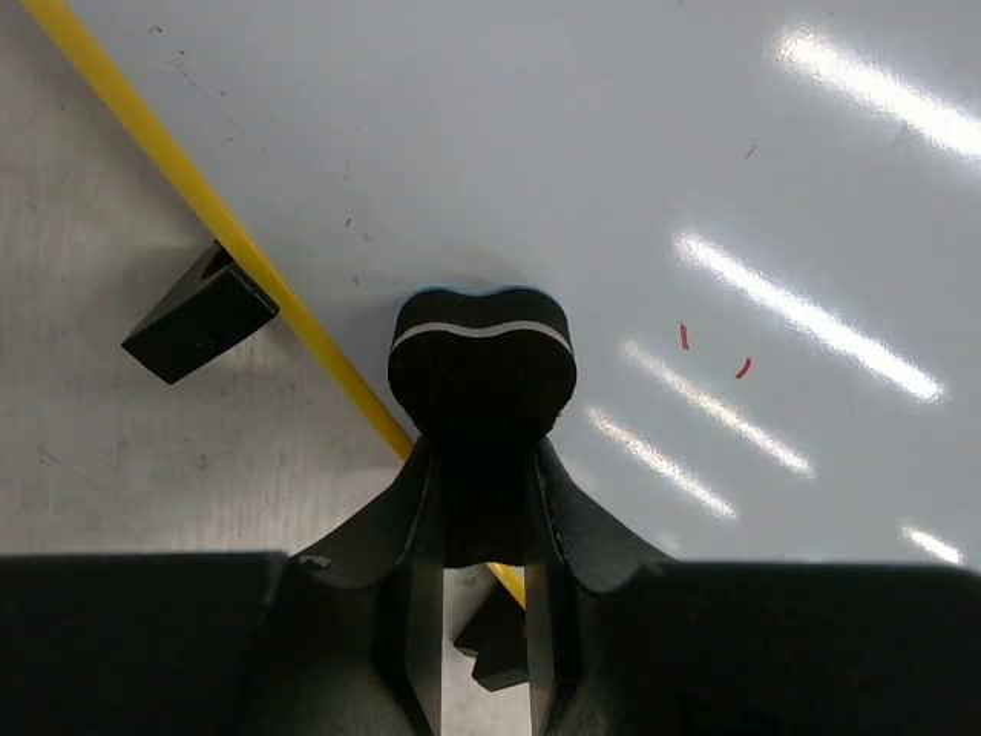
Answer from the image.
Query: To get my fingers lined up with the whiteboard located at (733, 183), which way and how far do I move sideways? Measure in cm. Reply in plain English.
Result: Centering the tool tip on the whiteboard located at (733, 183) calls for a sideways translation of 5.3 cm right.
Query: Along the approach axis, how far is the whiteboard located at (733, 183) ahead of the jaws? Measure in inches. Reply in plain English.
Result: Measured along the approach axis, the fingertips are short of the whiteboard located at (733, 183) by 1.2 in.
